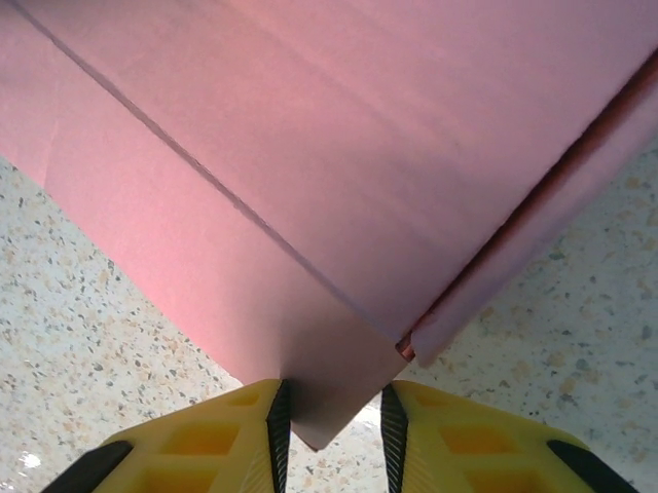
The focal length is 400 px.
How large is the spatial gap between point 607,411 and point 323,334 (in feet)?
0.239

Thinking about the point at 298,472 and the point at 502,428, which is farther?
the point at 298,472

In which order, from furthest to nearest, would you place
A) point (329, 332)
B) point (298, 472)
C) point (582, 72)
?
point (298, 472), point (329, 332), point (582, 72)

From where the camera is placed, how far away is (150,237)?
104 millimetres

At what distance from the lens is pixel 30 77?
0.107 meters

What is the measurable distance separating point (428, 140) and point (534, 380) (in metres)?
0.070

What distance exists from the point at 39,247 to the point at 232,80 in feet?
0.428

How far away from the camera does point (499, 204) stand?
73mm

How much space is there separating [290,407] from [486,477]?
49mm

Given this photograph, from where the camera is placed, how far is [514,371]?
104mm

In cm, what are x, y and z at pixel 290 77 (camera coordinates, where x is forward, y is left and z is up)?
(8.2, 0.8, 3.6)

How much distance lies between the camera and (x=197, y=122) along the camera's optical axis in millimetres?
91

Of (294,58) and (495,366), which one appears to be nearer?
(294,58)

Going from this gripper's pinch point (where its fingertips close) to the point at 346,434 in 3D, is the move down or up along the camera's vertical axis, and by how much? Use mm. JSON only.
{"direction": "down", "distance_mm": 21}

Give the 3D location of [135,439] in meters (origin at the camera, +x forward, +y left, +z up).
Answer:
(0.064, 0.031, -0.030)

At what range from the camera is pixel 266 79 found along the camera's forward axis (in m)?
0.084

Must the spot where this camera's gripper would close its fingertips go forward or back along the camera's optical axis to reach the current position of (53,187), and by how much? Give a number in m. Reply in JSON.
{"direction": "forward", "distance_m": 0.023}

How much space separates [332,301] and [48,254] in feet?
0.455

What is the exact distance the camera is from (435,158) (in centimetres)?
7.5

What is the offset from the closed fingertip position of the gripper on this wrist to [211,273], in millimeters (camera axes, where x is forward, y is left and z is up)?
(6, 31, 29)

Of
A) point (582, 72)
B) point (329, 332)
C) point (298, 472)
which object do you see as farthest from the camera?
point (298, 472)

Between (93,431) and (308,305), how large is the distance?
129 mm

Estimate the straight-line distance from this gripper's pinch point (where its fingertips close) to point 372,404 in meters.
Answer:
0.030

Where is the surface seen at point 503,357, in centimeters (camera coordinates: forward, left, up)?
(10.5, -4.5, -2.8)

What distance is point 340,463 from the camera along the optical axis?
123mm

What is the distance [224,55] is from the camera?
8.7cm
